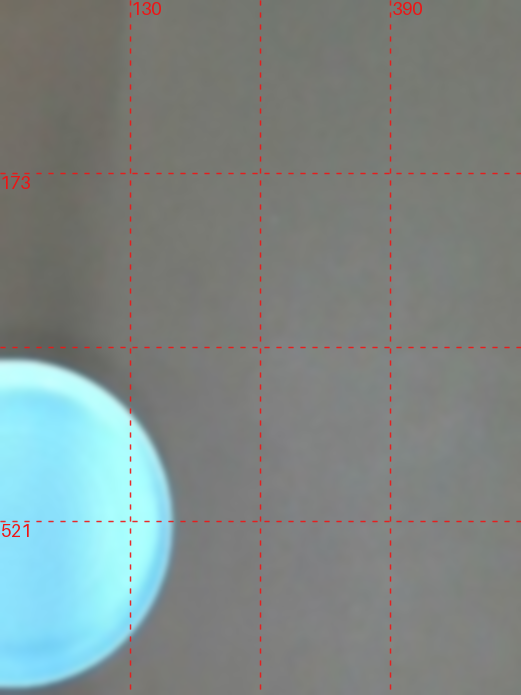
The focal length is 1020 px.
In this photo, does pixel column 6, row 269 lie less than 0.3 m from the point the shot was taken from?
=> No.
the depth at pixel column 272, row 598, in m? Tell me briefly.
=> Approximately 0.568 m.
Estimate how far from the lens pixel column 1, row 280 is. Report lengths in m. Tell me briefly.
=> Roughly 0.592 m.
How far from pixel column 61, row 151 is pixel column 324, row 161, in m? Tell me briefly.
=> Approximately 0.150 m.
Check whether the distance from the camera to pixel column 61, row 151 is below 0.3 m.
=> No.
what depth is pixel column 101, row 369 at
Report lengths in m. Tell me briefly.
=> It's about 0.586 m away.
